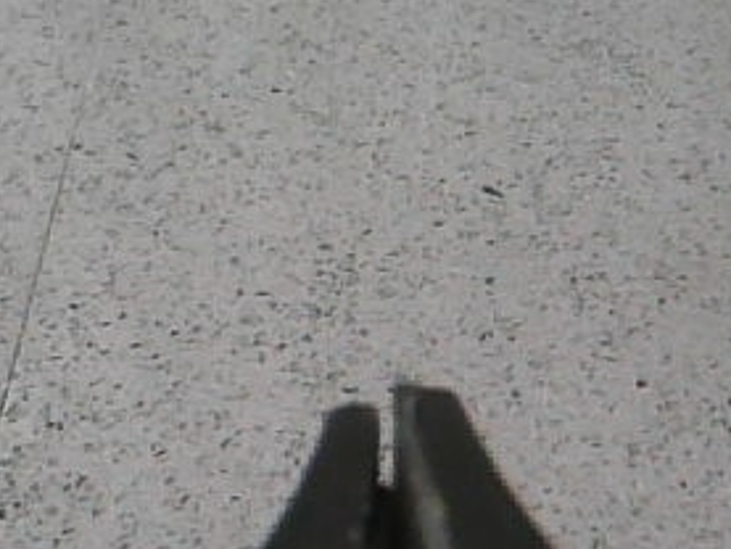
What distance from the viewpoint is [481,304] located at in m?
0.338

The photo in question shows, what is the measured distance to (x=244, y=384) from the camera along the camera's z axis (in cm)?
32.3

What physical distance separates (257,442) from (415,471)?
0.710 feet

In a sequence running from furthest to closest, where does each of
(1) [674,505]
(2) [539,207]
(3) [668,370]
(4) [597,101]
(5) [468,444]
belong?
1. (4) [597,101]
2. (2) [539,207]
3. (3) [668,370]
4. (1) [674,505]
5. (5) [468,444]

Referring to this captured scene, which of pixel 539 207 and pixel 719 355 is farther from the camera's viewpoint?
pixel 539 207

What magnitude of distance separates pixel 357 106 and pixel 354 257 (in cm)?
6.3

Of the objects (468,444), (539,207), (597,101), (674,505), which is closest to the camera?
(468,444)

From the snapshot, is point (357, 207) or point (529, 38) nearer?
point (357, 207)

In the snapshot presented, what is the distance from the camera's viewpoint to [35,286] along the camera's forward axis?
1.138ft

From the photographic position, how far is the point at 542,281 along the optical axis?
1.124 feet

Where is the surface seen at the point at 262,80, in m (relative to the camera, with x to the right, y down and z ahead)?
(-0.032, -0.061, 0.403)

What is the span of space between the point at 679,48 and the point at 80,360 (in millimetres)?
209

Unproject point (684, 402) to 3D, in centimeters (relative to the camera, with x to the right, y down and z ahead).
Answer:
(7.6, 3.0, 31.5)

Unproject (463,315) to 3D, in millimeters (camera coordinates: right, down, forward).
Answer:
(25, 10, 336)

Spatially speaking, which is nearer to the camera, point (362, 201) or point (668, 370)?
point (668, 370)

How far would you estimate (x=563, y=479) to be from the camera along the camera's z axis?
303 millimetres

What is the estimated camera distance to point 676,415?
0.313m

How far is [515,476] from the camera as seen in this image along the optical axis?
0.304m

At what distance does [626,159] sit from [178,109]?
0.444ft

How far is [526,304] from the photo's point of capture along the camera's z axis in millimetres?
337

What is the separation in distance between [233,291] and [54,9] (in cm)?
14.6

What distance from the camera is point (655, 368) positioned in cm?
32.2

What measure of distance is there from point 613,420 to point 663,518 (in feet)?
0.088
